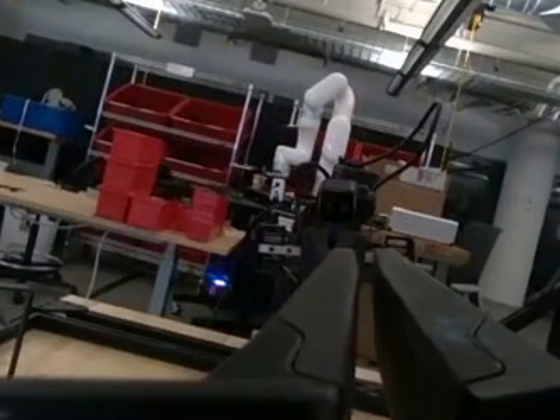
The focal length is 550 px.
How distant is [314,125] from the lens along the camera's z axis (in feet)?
7.758

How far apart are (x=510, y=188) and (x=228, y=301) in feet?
9.433

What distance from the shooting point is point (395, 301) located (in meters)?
0.086

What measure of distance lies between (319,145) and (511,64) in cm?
312.7

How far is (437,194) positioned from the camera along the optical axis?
261.0 cm

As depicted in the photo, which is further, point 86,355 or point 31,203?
point 31,203

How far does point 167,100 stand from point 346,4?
1667 mm

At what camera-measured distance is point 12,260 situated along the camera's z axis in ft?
11.918

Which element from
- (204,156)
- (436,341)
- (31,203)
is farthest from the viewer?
(204,156)

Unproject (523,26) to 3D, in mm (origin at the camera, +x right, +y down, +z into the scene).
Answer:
(2047, -1544, 4361)

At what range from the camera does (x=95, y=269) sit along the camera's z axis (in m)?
4.019

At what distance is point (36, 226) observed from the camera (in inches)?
142.97

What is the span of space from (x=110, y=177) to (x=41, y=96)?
267.1cm

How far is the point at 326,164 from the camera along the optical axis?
2.279 meters

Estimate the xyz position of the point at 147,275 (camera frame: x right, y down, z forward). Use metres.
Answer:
(-1.044, 0.518, 4.472)

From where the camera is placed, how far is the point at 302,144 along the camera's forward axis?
2352 millimetres

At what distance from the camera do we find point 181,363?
0.781m

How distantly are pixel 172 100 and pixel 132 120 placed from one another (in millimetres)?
343

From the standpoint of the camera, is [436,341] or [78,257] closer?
[436,341]

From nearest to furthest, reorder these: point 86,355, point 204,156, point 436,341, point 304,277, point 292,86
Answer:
point 436,341
point 304,277
point 86,355
point 204,156
point 292,86

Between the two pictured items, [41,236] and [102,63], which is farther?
[102,63]

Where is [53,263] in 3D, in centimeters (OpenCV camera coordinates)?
(-147.1, 34.8, 369.9)

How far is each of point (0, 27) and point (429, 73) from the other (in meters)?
3.820
